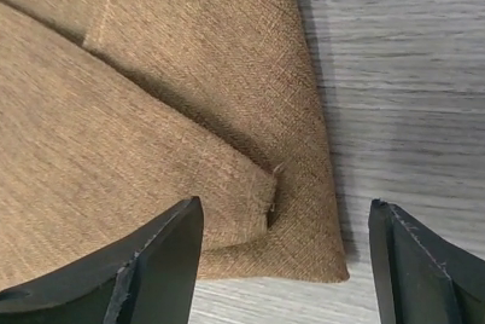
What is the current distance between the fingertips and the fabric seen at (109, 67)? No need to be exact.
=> I'd put it at 103 mm.
